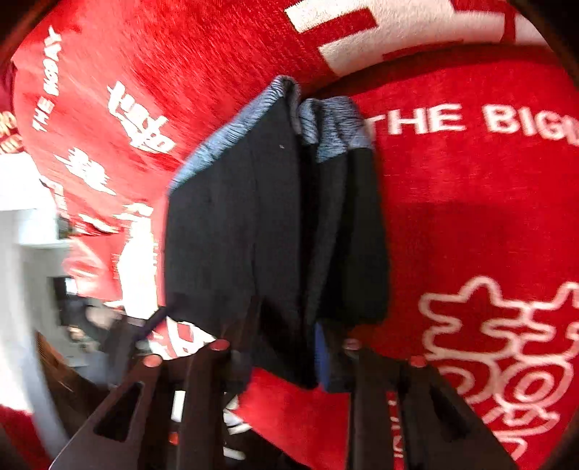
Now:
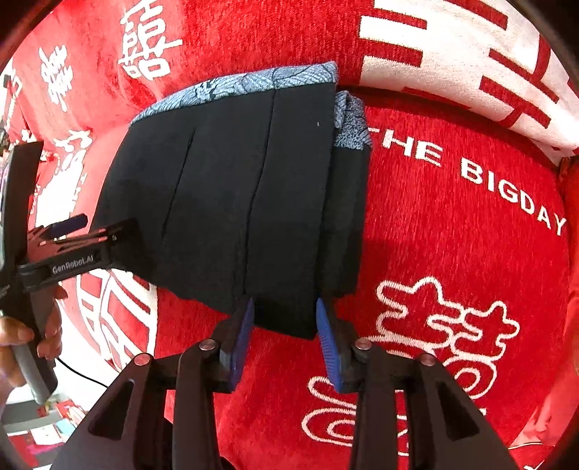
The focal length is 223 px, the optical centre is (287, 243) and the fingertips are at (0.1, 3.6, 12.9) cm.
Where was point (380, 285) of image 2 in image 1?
[423, 299]
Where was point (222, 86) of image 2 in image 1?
[216, 145]
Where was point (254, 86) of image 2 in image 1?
[235, 135]
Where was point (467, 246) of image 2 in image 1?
[520, 220]
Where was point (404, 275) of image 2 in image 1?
[449, 282]
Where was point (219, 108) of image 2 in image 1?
[219, 166]
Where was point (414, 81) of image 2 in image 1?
[385, 44]
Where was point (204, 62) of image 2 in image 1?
[194, 125]
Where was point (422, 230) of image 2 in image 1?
[461, 220]
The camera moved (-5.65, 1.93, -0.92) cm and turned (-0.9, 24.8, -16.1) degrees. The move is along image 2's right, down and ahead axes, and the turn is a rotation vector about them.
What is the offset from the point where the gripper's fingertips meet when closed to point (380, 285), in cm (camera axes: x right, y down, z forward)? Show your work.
Match in image 1: (423, 299)
Lens distortion: too large to triangulate
Depth by eye ≈ 16.6 cm
Right of the camera ≈ 7.5 cm
Down from the camera ≈ 3.4 cm
From the fingertips = (right, down, depth) - fingertips = (7.5, 3.4, 16.6) - (0.1, 3.6, 12.9) = (7.4, -0.2, 3.7) cm
Would closing now pinch that exact spot? no
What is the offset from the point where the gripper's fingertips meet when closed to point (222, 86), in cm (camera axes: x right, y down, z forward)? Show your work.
Match in image 1: (216, 145)
Lens distortion: too large to triangulate
Depth by eye ≈ 16.2 cm
Right of the camera ≈ -5.9 cm
Down from the camera ≈ -14.5 cm
From the fingertips = (right, down, depth) - fingertips = (-5.9, -14.5, 16.2) - (0.1, 3.6, 12.9) = (-6.0, -18.1, 3.3) cm
Would closing now pinch that exact spot? no
